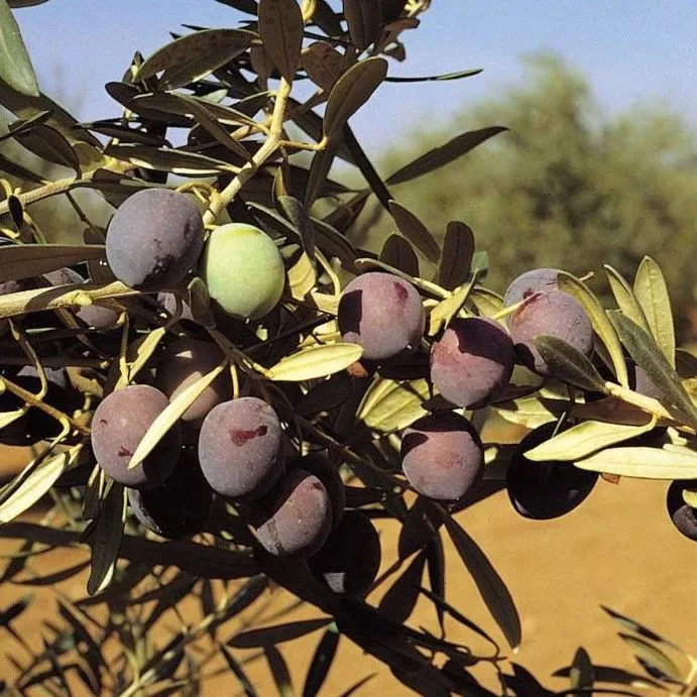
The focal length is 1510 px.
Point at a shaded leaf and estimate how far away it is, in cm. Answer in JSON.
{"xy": [486, 582], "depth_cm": 46.2}
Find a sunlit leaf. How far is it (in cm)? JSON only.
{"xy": [585, 440], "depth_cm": 37.8}
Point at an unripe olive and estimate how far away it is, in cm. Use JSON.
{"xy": [242, 270], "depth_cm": 35.8}
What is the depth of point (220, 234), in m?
0.365
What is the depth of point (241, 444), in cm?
36.8
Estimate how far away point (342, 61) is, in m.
0.424
